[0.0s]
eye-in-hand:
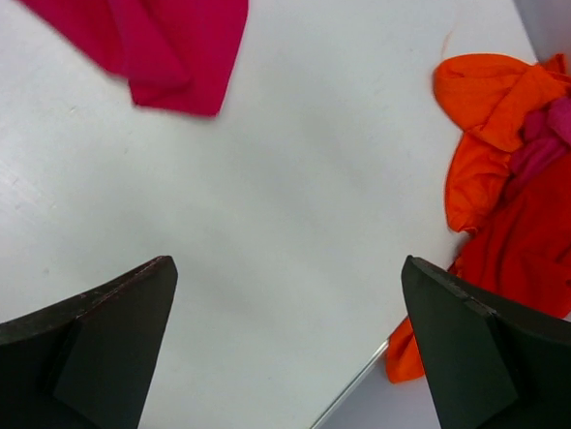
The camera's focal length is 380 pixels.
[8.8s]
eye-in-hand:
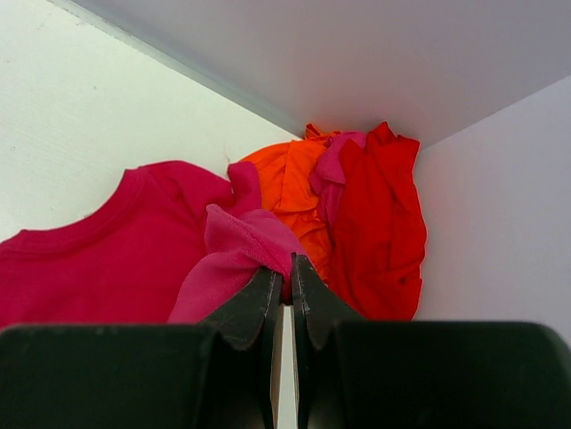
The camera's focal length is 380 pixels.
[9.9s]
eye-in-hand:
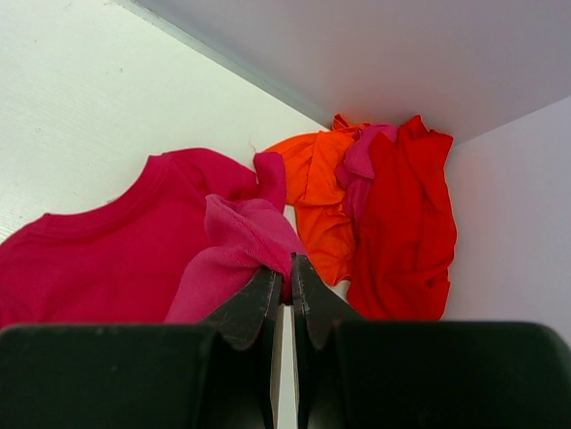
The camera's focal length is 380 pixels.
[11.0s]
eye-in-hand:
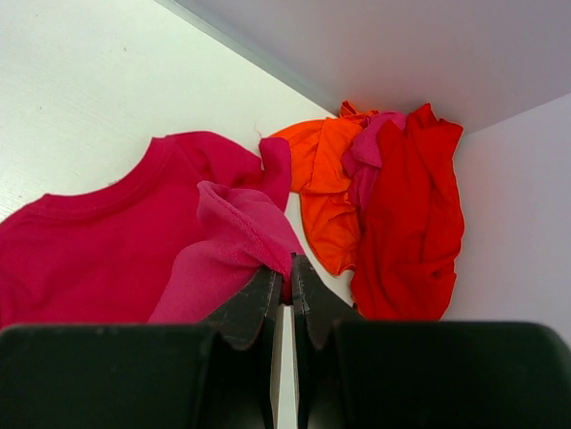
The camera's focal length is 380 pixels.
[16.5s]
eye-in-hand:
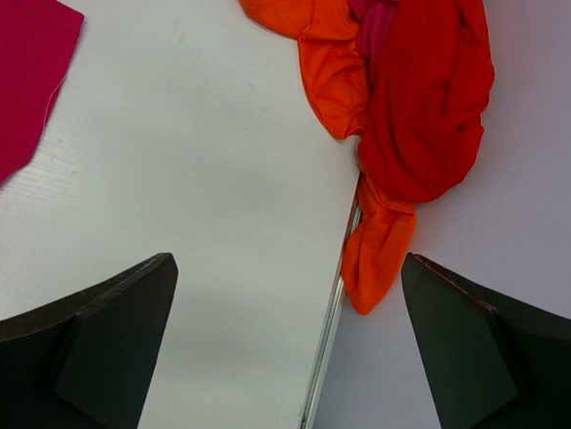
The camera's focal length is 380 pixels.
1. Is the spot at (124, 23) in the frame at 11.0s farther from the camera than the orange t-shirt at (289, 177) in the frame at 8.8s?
No.
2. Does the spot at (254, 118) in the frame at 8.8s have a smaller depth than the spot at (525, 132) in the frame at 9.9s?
No.
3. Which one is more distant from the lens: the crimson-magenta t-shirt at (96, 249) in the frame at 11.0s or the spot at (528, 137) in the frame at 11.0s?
spot at (528, 137) in the frame at 11.0s
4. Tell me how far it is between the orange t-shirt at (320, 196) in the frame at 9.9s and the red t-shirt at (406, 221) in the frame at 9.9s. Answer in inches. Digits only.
5.2
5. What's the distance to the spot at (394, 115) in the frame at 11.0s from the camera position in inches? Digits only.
22.6
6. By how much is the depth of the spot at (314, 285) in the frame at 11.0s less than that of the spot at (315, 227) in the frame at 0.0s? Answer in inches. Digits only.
13.1
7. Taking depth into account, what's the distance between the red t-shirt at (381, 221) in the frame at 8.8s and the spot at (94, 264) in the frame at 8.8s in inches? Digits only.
14.9
